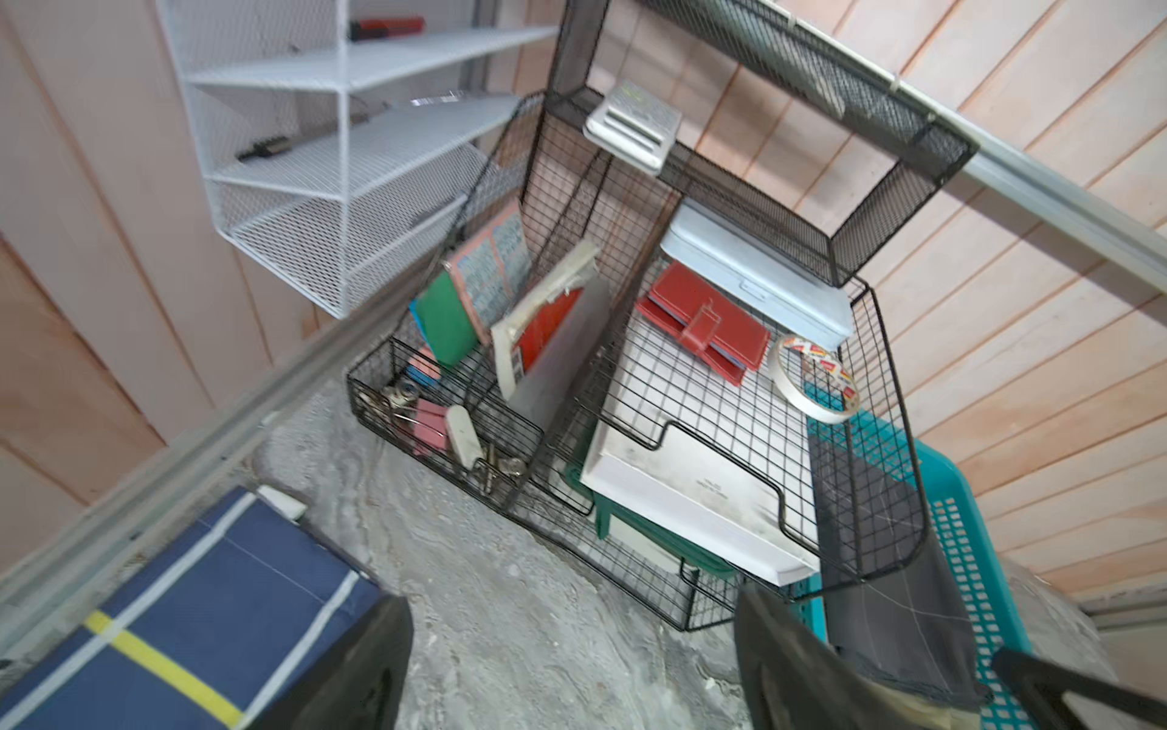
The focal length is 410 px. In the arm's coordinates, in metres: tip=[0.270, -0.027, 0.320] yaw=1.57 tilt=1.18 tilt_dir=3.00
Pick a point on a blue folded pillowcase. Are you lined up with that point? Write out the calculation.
Blue folded pillowcase: at (189, 601)
Spot straight below the gripper: (448, 689)
Error right in the picture ≈ -0.195 m
Error up in the picture ≈ 0.044 m
Picture right, in the arm's axes = (cos(yaw), sin(yaw)) = (cos(1.57), sin(1.57)) = (0.001, 1.000)
Picture up, in the arm's axes = (-sin(yaw), cos(yaw)) = (-1.000, 0.001)
Move = error right · picture right + error up · picture up = -0.195 · (0.001, 1.000) + 0.044 · (-1.000, 0.001) = (-0.044, -0.195) m
Target = tip + move = (0.270, -0.027) + (-0.044, -0.195) = (0.226, -0.222) m
Distance to move = √((-0.044)² + (-0.195)²) = 0.200 m
Lined up (within 0.02 m)? 0.200 ≥ 0.02, so no
